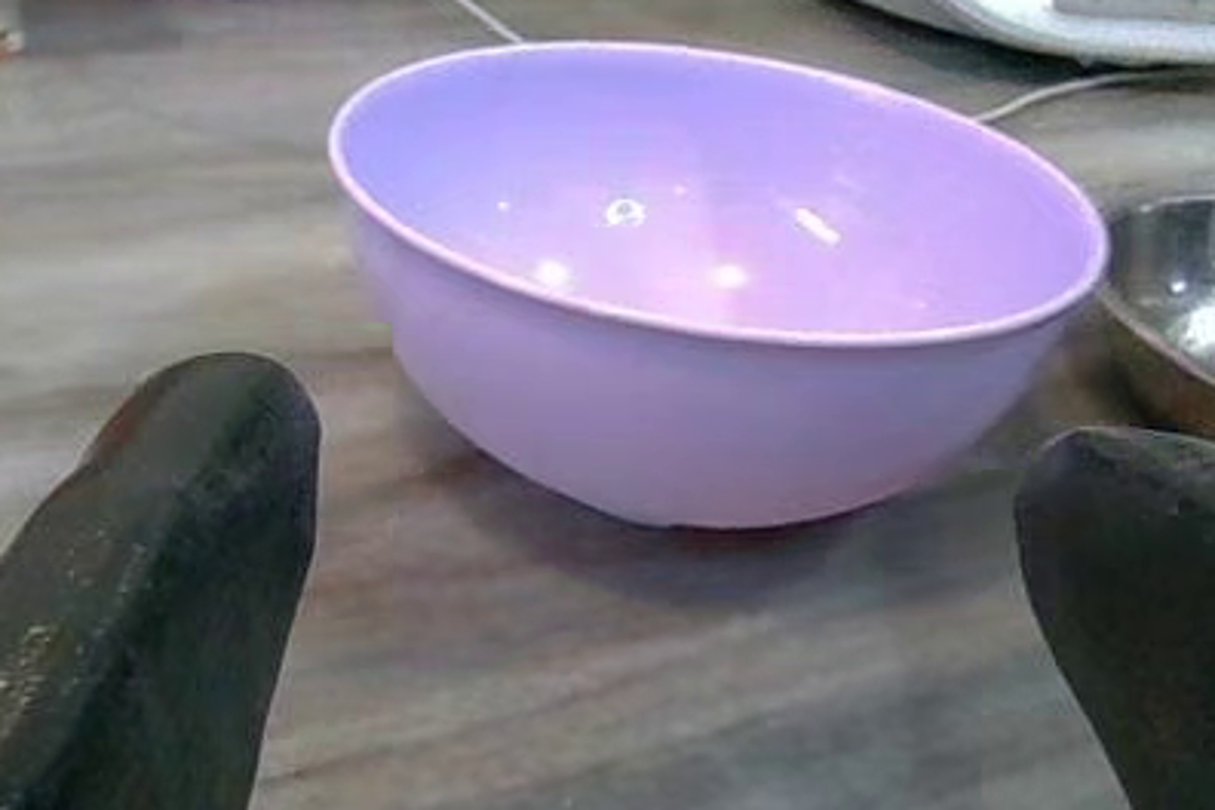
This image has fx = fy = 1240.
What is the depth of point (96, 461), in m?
0.08
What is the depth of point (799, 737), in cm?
18.9
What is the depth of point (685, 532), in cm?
23.0
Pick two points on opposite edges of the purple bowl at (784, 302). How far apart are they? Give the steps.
True span ≈ 11.2 cm
Edge pixels: (355, 238), (1053, 343)
Apparent span = √((1053 − 355)² + (343 − 238)²) = 706 px
